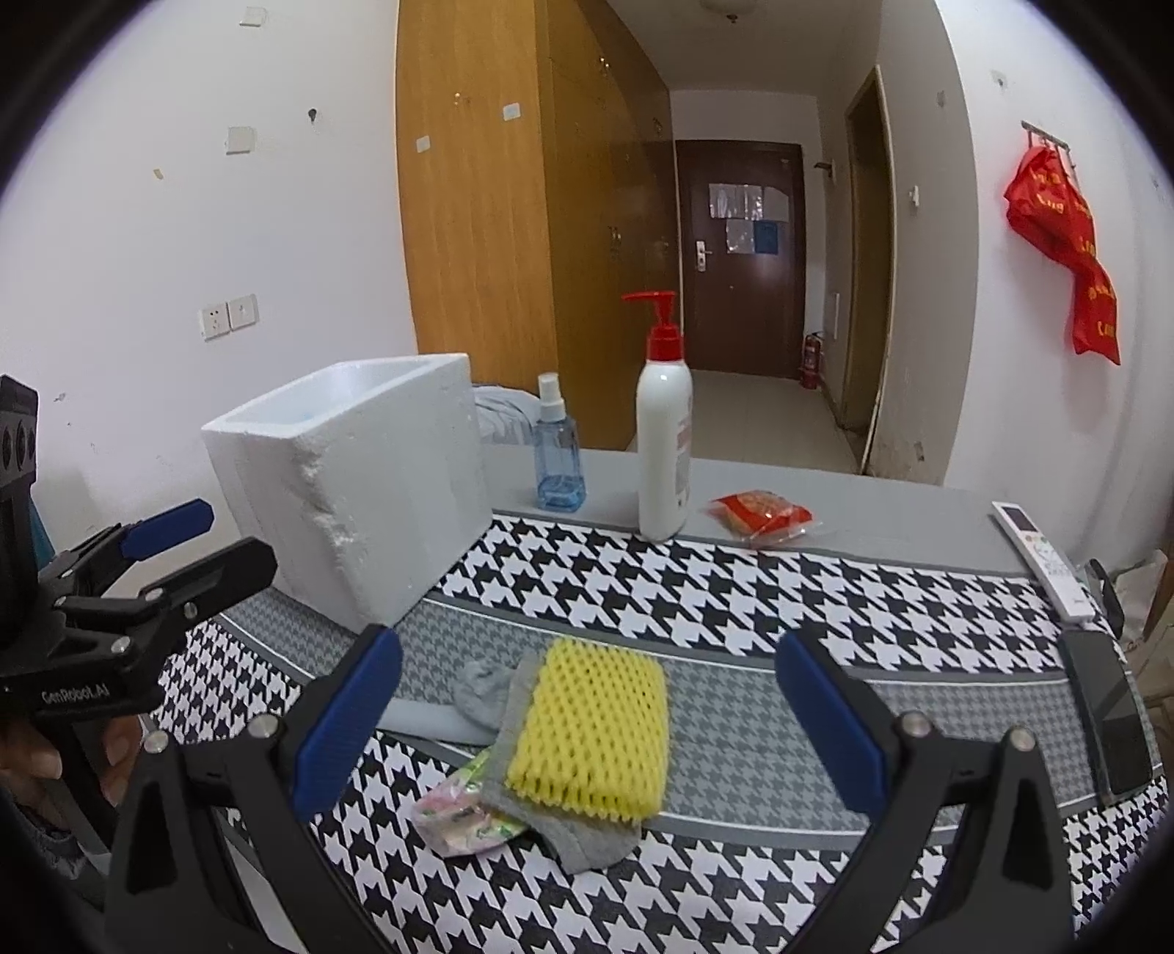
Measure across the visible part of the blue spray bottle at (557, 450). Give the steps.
Real span ≈ 13.3 cm
Endpoints: (552, 373), (562, 513)
Span in the image = √((562 − 552)² + (513 − 373)²) = 140 px
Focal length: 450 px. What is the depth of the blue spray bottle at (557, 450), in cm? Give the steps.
Distance from the camera = focal length × real span / span in the image = 450 × 13.3 / 140 = 42.8 cm
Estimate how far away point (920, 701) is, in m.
0.201
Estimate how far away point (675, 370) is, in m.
0.319
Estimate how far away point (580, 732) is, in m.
0.178
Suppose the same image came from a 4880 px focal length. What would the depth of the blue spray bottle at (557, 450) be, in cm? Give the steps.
Distance from the camera = focal length × real span / span in the image = 4880 × 13.3 / 140 = 463.6 cm
